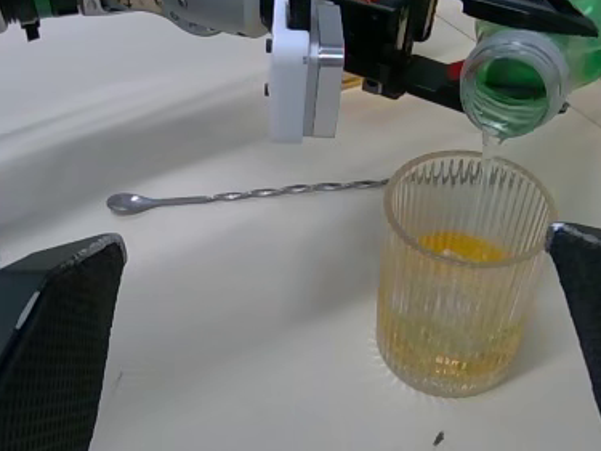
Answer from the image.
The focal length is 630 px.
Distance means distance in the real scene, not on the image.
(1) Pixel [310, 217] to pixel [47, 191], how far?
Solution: 17.5 centimeters.
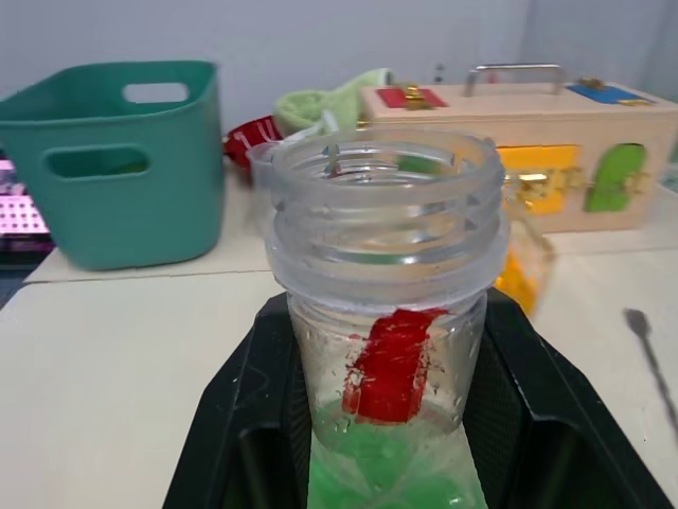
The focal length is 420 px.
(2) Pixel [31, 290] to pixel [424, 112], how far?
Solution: 39.4 centimeters.
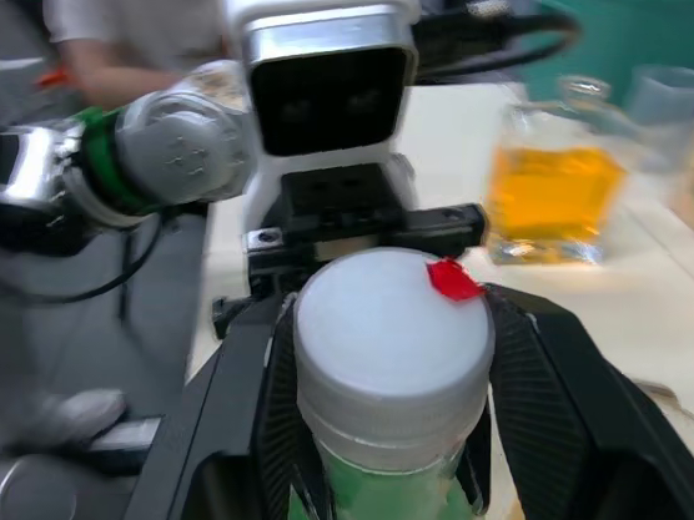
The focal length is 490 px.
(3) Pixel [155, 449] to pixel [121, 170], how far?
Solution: 23.2 centimeters.
